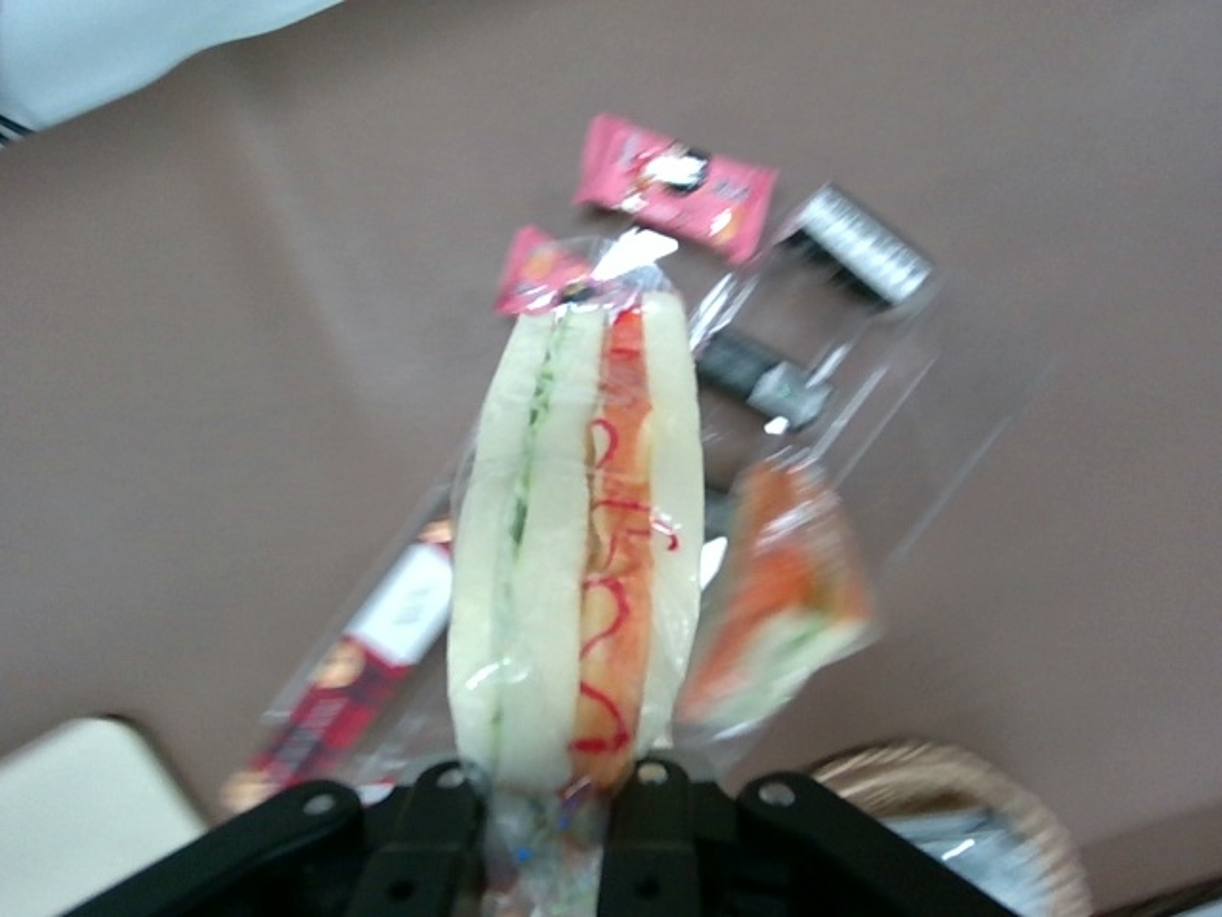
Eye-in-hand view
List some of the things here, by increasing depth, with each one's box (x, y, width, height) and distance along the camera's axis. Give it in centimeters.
black wrapped snack: [781, 183, 155, 128]; 38.9 cm
black wrapped snack: [697, 329, 134, 103]; 39.9 cm
red snack package: [221, 522, 232, 290]; 46.0 cm
pink snack packet: [575, 113, 202, 151]; 46.5 cm
pink snack packet: [495, 225, 95, 90]; 47.2 cm
woven basket: [810, 741, 282, 176]; 53.6 cm
white plastic object: [0, 718, 206, 199]; 58.3 cm

